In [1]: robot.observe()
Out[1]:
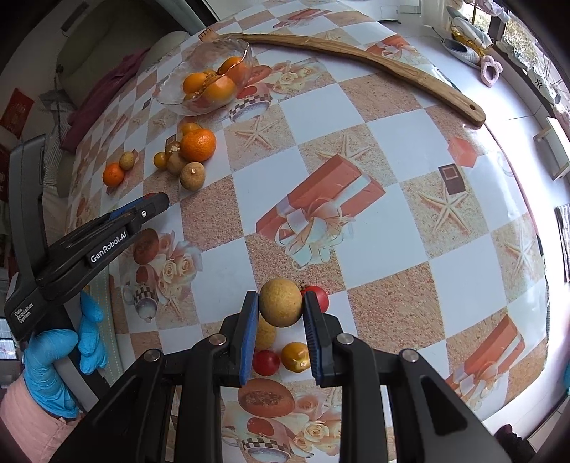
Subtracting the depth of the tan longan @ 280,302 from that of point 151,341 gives 10 cm.
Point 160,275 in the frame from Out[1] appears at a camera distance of 21 cm.
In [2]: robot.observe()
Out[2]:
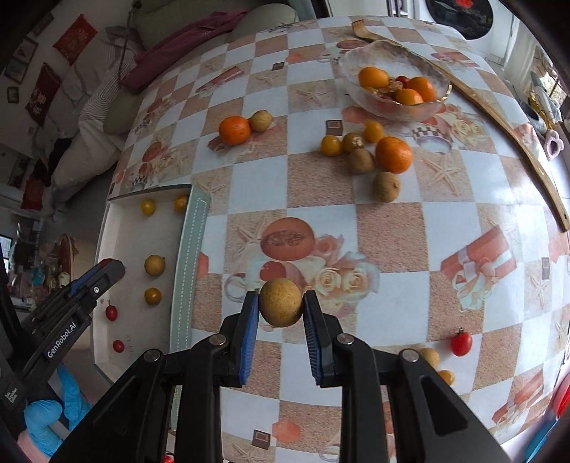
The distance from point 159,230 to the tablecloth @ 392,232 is 27 cm.
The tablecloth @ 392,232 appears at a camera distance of 18 cm.
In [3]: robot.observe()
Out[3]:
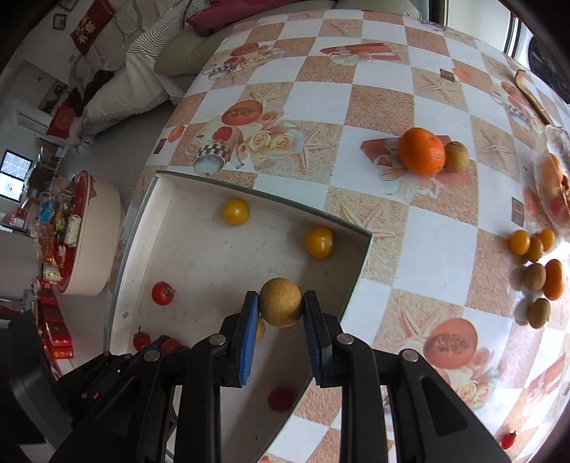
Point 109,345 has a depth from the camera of 18 cm.
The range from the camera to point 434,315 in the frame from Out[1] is 12 cm.
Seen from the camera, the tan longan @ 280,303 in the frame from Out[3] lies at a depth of 11 cm.
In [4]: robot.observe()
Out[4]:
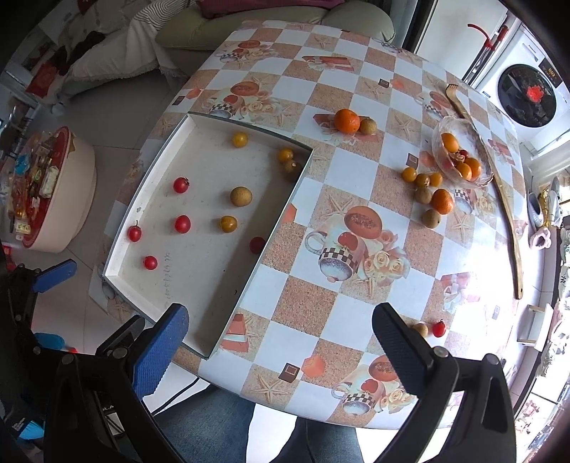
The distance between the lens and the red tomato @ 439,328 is 23 cm.
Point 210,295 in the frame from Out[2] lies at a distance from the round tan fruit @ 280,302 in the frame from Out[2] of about 14 cm.
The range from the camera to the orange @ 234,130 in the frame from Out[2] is 22 cm.
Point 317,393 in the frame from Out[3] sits 14 cm from the camera.
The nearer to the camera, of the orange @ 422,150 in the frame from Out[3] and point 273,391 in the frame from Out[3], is the orange @ 422,150 in the frame from Out[3].
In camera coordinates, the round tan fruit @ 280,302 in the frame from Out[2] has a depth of 10 cm.
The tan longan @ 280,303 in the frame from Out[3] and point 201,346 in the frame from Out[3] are 5 cm apart.
